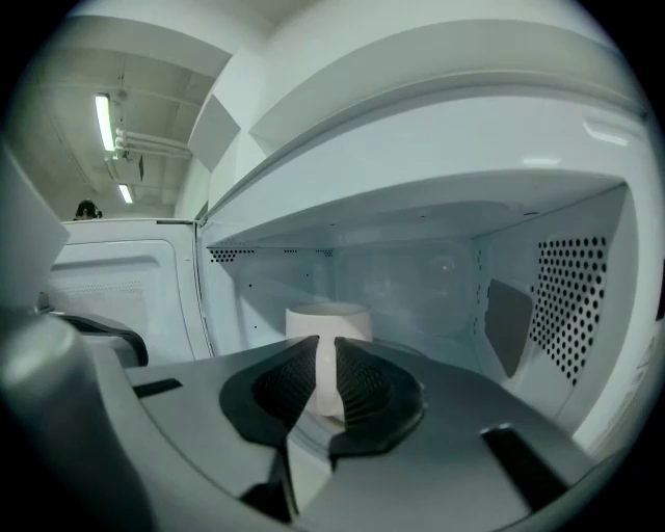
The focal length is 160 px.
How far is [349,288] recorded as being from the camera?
0.345 metres

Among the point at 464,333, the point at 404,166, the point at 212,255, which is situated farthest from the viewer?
the point at 464,333

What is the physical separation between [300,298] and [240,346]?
14.1 cm

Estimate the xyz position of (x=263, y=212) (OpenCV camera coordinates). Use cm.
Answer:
(-3.6, -2.6, 7.9)

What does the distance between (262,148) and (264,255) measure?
0.572 meters

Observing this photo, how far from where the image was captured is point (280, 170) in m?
0.068

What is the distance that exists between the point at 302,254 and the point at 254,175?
0.223m

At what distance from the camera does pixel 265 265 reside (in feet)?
0.751

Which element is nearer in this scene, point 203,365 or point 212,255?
point 203,365

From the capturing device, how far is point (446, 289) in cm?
22.9

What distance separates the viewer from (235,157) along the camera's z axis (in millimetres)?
466

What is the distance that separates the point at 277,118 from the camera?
1.436ft

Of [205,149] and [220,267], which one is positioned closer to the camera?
[220,267]

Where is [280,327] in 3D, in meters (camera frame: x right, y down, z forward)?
(-0.088, 0.115, 0.252)

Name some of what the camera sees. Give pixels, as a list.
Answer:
- white cup [327,317]

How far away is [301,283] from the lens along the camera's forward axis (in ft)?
0.980

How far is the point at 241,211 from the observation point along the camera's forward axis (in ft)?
0.305
